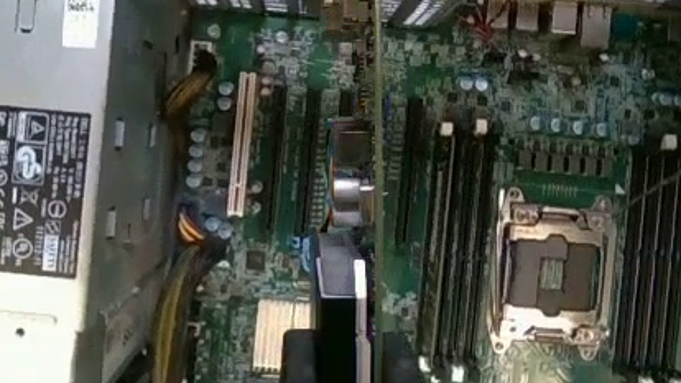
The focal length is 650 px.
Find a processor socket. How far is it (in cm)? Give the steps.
Location: (553, 252)
Opposite edges: (548, 343), (558, 208)
Apparent span = √((558 - 548)² + (343 - 208)²) = 135 px
Actual span ≈ 8.2 cm
Distance from the camera = focal length × actual span / apparent span = 650 × 8.2 / 135 = 39.5 cm
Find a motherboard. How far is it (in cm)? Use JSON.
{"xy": [546, 143], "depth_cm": 39.8}
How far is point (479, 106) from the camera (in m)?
0.397
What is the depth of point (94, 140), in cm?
25.2
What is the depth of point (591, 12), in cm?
36.9
